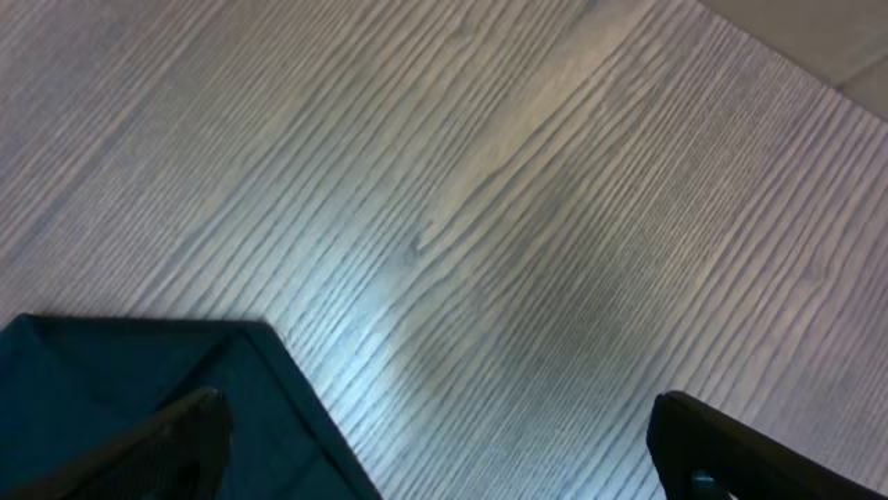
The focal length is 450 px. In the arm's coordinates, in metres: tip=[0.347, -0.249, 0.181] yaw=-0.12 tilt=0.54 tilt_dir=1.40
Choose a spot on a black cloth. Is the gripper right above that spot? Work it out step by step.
Black cloth: pixel (93, 372)
Spot straight below the gripper: (431, 337)
Offset right in the image ≈ -0.208 m
Offset up in the image ≈ -0.024 m
Image right, in the arm's axes = (cos(yaw), sin(yaw)) = (cos(-0.12), sin(-0.12)) = (0.993, -0.120)
Image up, in the arm's axes = (-sin(yaw), cos(yaw)) = (0.120, 0.993)
Move = offset right * image right + offset up * image up = -0.208 * (0.993, -0.120) + (-0.024) * (0.120, 0.993) = (-0.209, 0.001) m
Goal = tip + move = (0.347, -0.249) + (-0.209, 0.001) = (0.138, -0.248) m
Distance to move = sqrt((-0.209)^2 + 0.001^2) = 0.209 m
Lined up (within 0.02 m)? 0.209 >= 0.02, so no
